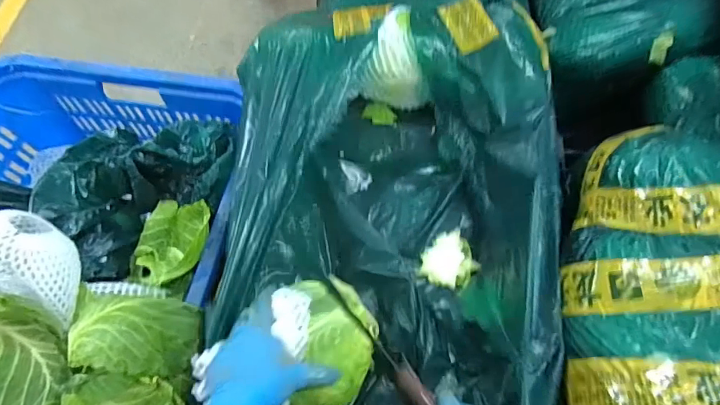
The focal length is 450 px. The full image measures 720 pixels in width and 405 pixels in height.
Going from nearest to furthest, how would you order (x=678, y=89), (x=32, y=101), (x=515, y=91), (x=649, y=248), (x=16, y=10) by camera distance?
(x=649, y=248) → (x=515, y=91) → (x=678, y=89) → (x=32, y=101) → (x=16, y=10)

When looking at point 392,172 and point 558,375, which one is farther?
point 392,172

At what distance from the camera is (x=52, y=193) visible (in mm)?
667

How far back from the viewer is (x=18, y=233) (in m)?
0.54

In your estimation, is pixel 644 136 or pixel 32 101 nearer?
pixel 644 136

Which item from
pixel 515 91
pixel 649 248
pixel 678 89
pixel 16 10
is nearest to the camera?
pixel 649 248

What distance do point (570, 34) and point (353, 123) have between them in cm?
43.1

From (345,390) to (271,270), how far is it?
0.20 m

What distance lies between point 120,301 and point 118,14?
3.933ft

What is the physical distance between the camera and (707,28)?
0.75m

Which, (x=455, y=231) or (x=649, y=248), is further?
(x=455, y=231)

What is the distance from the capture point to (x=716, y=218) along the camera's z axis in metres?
0.48

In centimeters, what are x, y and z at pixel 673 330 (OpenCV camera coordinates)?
(31.8, 13.0, 45.3)

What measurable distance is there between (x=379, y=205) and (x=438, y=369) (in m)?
0.23

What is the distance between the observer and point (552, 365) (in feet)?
1.61

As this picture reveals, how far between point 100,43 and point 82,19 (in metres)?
0.15

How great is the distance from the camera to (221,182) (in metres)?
0.69

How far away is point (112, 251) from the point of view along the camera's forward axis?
660mm

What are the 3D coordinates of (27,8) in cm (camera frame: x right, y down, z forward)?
(-105.7, -61.7, 142.0)

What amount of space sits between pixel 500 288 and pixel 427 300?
9.4 cm

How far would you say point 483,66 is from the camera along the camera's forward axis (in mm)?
594

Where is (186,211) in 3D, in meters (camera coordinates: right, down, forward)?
(-0.274, 0.015, 0.702)

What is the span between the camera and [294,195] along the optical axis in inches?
24.17
